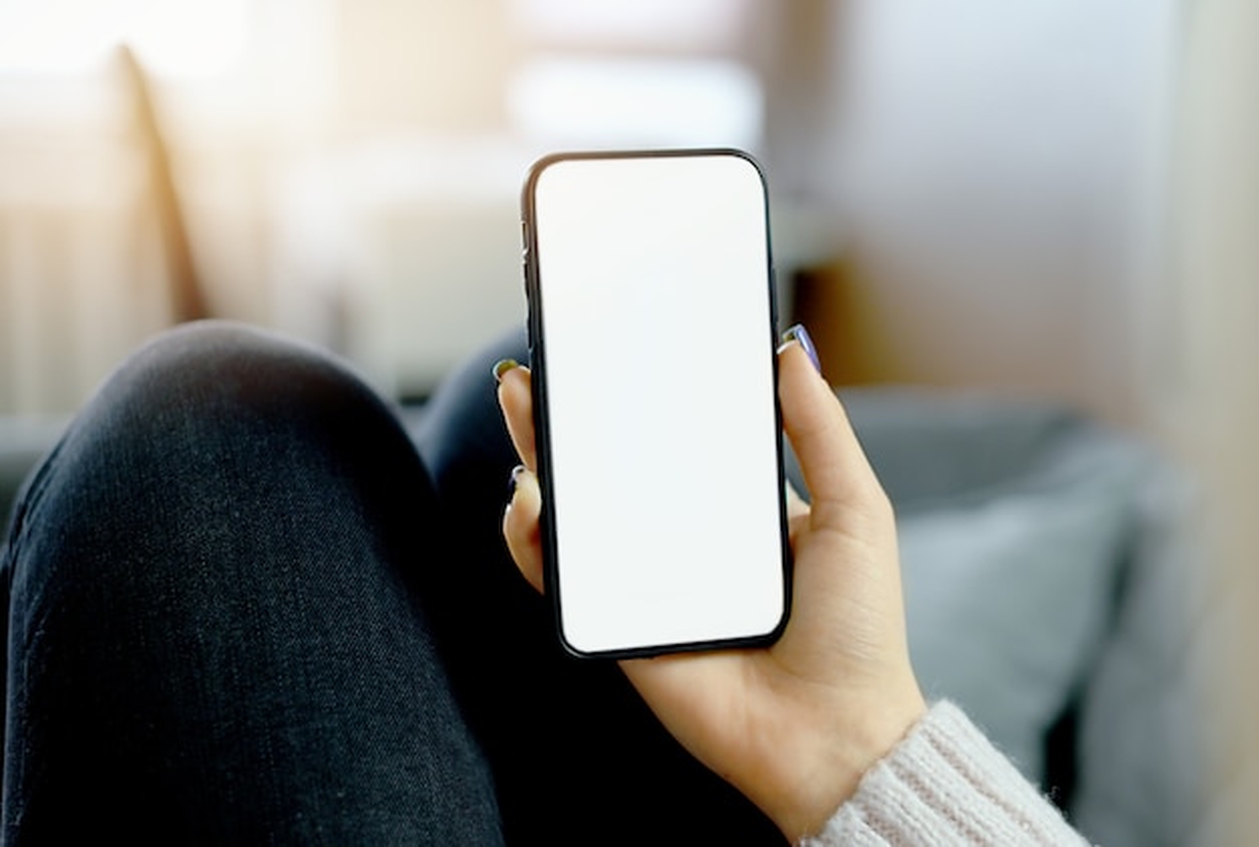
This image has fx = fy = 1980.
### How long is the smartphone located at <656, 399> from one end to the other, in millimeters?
143 mm

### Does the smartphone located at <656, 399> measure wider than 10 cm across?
No

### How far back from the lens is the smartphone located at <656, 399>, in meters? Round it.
0.57 m

